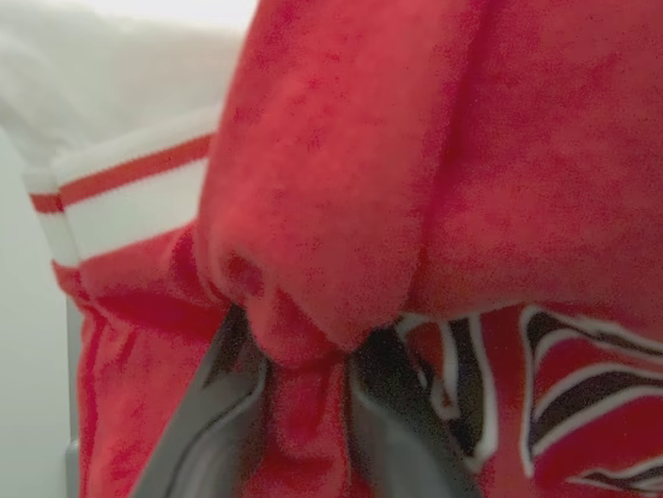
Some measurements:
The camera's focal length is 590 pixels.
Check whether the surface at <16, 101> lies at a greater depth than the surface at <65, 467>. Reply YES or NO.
NO.
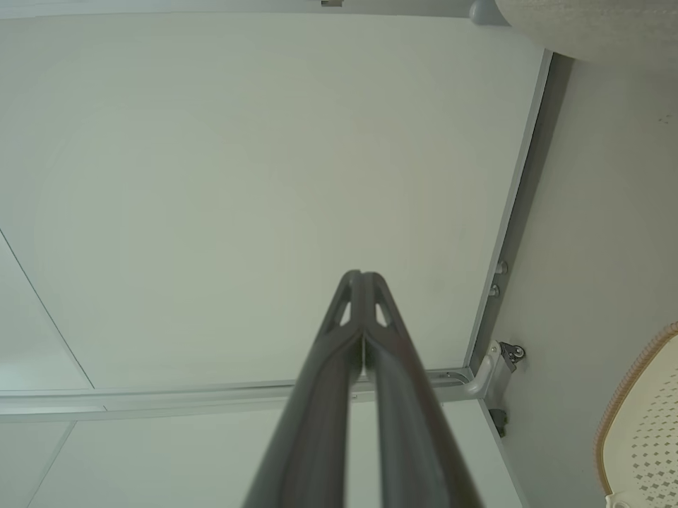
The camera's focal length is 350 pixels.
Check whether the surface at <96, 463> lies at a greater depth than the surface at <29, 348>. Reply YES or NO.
NO.
